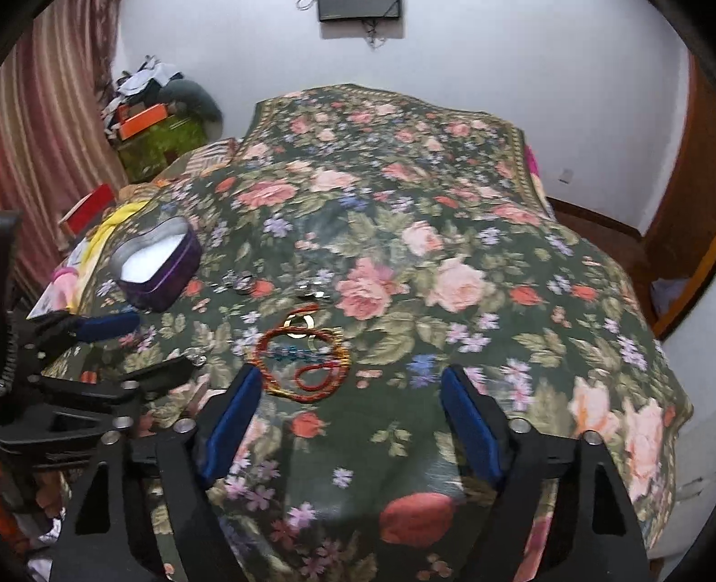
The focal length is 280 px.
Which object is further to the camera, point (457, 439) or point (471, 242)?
point (471, 242)

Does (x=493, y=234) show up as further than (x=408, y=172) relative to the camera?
No

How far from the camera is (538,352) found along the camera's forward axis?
0.112 m

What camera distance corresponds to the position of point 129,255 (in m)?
0.209

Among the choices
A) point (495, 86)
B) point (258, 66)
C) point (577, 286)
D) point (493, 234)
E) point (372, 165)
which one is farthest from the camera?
point (258, 66)

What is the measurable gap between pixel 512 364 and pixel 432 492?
67 millimetres

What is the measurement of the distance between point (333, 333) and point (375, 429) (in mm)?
78

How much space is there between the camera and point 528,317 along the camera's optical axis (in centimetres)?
13.0

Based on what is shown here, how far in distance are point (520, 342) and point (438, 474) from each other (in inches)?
2.91

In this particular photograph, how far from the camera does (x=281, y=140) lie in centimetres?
52.9

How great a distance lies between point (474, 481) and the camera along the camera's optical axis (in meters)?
0.080

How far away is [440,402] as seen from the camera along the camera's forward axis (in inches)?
4.38

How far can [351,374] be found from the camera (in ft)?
0.516

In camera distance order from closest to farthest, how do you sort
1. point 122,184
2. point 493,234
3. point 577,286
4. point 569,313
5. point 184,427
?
1. point 184,427
2. point 569,313
3. point 577,286
4. point 493,234
5. point 122,184

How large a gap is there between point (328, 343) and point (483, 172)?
55.6 centimetres

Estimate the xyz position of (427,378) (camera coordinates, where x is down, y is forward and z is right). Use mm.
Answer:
(42, 128, 34)

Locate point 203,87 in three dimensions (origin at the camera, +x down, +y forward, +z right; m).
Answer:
(-1.215, 1.145, -0.897)

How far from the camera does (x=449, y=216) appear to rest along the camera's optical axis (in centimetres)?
23.9

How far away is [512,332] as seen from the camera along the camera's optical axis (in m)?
0.128

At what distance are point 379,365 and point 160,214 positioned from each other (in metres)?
0.327

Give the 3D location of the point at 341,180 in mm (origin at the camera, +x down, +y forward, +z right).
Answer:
(-119, 285, -17)

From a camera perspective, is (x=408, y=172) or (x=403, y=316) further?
(x=408, y=172)

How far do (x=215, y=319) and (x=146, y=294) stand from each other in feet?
0.215
